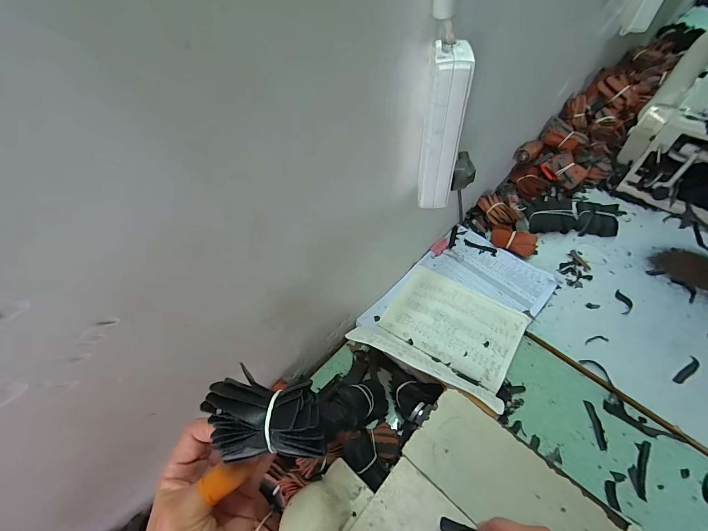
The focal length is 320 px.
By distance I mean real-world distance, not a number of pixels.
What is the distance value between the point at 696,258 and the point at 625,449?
1.302 feet

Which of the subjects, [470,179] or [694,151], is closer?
[470,179]

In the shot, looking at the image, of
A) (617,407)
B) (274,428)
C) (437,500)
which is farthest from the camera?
(617,407)

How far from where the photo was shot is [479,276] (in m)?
0.59

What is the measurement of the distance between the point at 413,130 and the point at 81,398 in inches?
15.52

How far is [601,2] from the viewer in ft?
1.86

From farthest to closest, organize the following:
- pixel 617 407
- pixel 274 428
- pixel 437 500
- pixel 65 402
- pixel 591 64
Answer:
1. pixel 591 64
2. pixel 617 407
3. pixel 437 500
4. pixel 65 402
5. pixel 274 428

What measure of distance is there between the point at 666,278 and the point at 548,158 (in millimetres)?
314

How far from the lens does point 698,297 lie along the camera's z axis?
537 millimetres

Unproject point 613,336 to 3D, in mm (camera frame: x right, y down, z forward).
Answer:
(418, 114, 515)

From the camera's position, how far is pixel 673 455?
0.42 meters

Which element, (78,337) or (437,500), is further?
(437,500)

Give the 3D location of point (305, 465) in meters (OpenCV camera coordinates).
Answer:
(-0.058, 0.239, 0.382)

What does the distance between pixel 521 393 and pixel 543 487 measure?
7.69 inches

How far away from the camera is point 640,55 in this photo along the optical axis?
84.2 cm

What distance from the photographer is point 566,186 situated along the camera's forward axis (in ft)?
2.21

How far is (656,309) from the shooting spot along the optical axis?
0.53 metres

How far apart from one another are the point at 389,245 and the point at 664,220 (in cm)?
57.7

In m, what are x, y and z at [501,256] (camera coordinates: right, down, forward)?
(0.280, -0.018, 0.607)

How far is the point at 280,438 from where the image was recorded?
20.9 centimetres

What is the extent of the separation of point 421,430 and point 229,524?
0.19 meters

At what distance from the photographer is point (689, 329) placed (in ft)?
1.68

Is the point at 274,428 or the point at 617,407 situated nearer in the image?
the point at 274,428
